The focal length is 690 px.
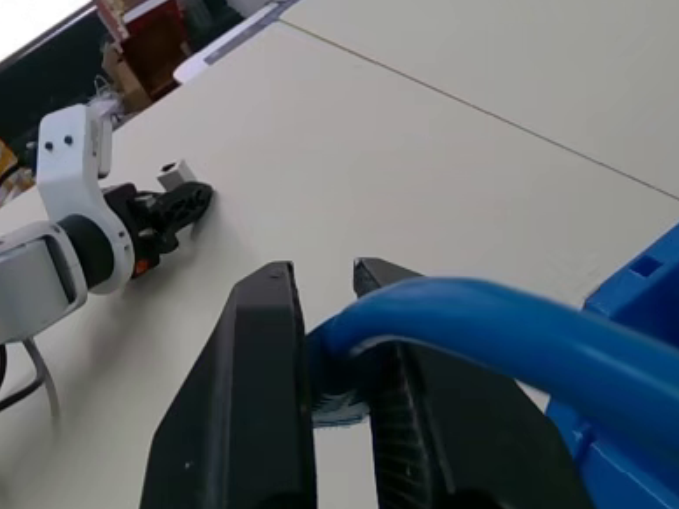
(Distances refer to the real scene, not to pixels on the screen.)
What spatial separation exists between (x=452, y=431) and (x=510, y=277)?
29.5 centimetres

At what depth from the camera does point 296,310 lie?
8.3 centimetres

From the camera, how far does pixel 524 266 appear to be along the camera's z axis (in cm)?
35.2

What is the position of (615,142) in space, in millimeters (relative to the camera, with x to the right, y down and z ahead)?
(146, -60, 387)

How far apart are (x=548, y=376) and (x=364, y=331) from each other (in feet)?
0.070

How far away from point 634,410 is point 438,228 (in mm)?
349

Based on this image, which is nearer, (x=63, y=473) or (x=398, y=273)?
(x=398, y=273)

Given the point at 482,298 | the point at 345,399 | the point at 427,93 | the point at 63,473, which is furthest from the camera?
the point at 427,93

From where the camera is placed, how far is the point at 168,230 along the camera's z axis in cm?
47.5

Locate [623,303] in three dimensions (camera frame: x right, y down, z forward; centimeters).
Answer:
(7.3, 1.2, 18.8)

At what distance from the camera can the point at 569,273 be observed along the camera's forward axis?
0.337 metres

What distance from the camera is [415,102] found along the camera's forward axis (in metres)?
0.508

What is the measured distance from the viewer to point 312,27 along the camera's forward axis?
0.710 metres

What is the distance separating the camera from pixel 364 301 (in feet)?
0.235

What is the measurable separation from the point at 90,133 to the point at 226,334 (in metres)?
0.384

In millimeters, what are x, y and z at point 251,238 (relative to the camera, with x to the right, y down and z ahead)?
(-60, -10, 466)

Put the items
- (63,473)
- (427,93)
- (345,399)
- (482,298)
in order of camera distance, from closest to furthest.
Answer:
1. (482,298)
2. (345,399)
3. (63,473)
4. (427,93)

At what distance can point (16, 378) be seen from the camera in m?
0.449

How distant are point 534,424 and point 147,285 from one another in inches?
17.12

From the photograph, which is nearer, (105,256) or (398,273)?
(398,273)

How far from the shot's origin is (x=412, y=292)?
0.214ft

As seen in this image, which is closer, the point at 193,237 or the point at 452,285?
the point at 452,285

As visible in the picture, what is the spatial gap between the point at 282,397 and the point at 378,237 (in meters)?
0.352
